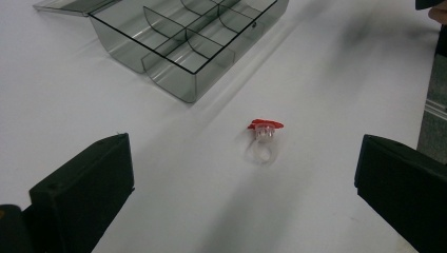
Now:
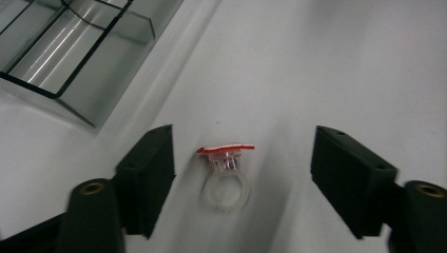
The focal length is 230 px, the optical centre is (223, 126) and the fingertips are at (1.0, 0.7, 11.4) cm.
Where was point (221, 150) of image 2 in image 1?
[265, 122]
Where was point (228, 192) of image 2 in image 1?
[263, 154]
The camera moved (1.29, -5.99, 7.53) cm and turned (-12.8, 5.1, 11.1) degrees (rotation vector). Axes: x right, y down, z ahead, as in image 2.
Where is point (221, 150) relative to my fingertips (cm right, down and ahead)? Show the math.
Same point in image 1: (265, 122)
Lens distortion: small
Without the rotation = (265, 122) rotated by (12.8, -5.1, -11.1) degrees = (239, 64)
Parallax in y = 64 - 150 = -86 px
Pixels from centre = 64 - 126 = -62 px
Depth = (focal length * move down - pixels from centre * move ahead) / parallax = (230 * (-5.99) - (-62) * 7.53) / (-86) = (-1377.7 - (-466.86)) / (-86) = -910.84 / (-86) = 10.6 cm
Right of the camera = (x - centre x) * depth / focal length = (221 - 223) * 10.6 / 230 = -0.1 cm
Down from the camera = (y - centre y) * depth / focal length = (150 - 126) * 10.6 / 230 = 1.1 cm
Offset = (right, down, depth) - fingertips = (-0.1, 1.1, 10.6) - (1.0, 0.7, 11.4) = (-1.1, 0.4, -0.8) cm
Would the fingertips close on that exact spot? yes
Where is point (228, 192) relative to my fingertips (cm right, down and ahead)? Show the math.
Same point in image 1: (263, 154)
Lens distortion: small
Without the rotation = (263, 154) rotated by (12.8, -5.1, -11.1) degrees = (242, 96)
Parallax in y = 96 - 192 = -96 px
Pixels from centre = 96 - 126 = -30 px
Depth = (focal length * move down - pixels from centre * move ahead) / parallax = (230 * (-5.99) - (-30) * 7.53) / (-96) = (-1377.7 - (-225.9)) / (-96) = -1151.8 / (-96) = 12.0 cm
Right of the camera = (x - centre x) * depth / focal length = (228 - 223) * 12.0 / 230 = 0.3 cm
Down from the camera = (y - centre y) * depth / focal length = (192 - 126) * 12.0 / 230 = 3.4 cm
Offset = (right, down, depth) - fingertips = (0.3, 3.4, 12.0) - (1.0, 0.7, 11.4) = (-0.7, 2.7, 0.6) cm
Would the fingertips close on that exact spot? no
